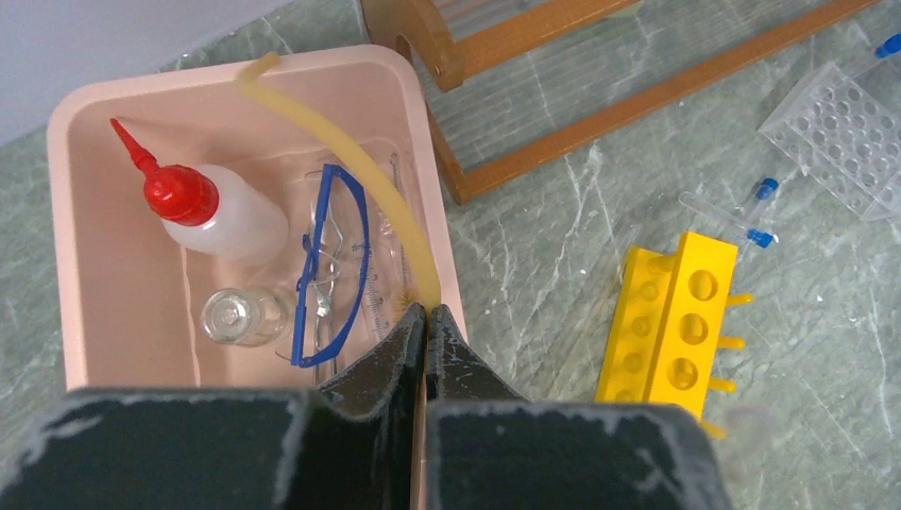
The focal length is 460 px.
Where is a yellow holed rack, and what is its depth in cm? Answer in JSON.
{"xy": [664, 342], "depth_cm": 31.4}
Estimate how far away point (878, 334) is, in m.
0.417
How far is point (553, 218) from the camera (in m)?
0.415
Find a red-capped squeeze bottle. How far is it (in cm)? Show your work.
Position in the image: (220, 217)
Edges: (173, 237), (205, 164)
Size in the image = sqrt((205 - 173)**2 + (237 - 164)**2) = 80 px
Actual size ~ 5.1 cm
Depth = focal length * actual size / size in the image = 460 * 5.1 / 80 = 29.3 cm
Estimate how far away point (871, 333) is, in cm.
41.7
